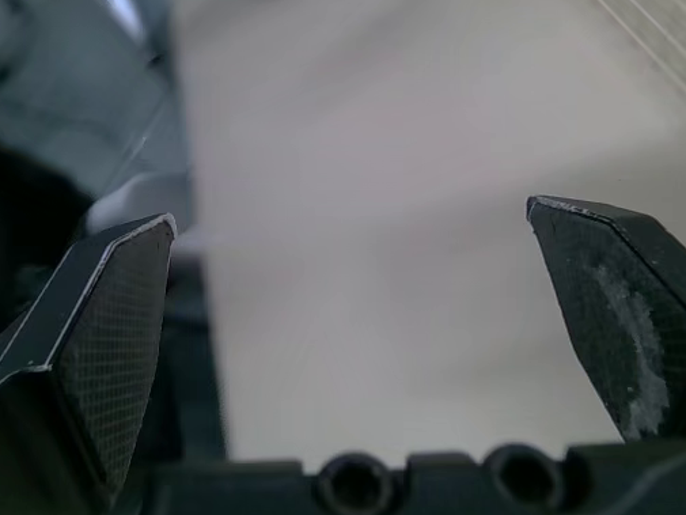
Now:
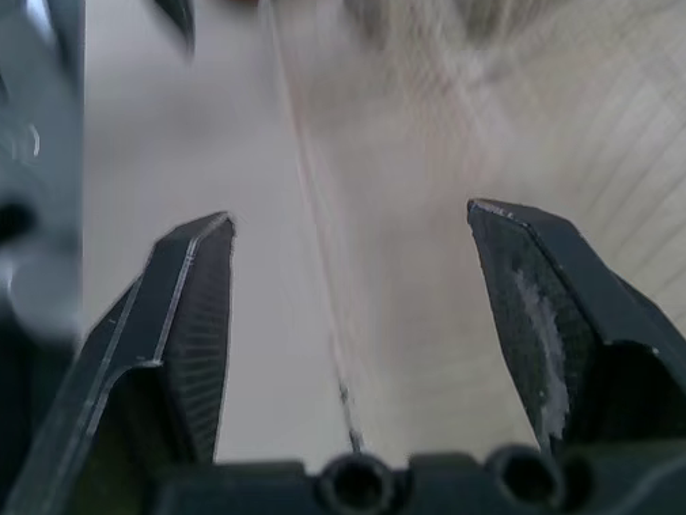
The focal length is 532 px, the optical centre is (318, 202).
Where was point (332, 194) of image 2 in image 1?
out of view
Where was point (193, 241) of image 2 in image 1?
on the gripper
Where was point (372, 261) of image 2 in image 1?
[541, 53]
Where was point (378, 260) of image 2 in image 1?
[548, 50]
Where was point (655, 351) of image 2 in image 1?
on the gripper
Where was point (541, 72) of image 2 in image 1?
out of view
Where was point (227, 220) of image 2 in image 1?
on the gripper
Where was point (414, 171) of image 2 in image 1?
out of view
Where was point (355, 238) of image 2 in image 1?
[512, 34]
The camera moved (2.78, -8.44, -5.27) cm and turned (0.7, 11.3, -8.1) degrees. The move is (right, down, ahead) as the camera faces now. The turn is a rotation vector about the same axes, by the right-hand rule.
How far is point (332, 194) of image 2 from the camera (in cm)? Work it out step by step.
Match in image 1: out of view, so can't triangulate
Depth: about 32.4 cm
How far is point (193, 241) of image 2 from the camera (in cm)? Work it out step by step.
Match in image 1: it moves with the camera, so can't triangulate
Depth: about 7.9 cm
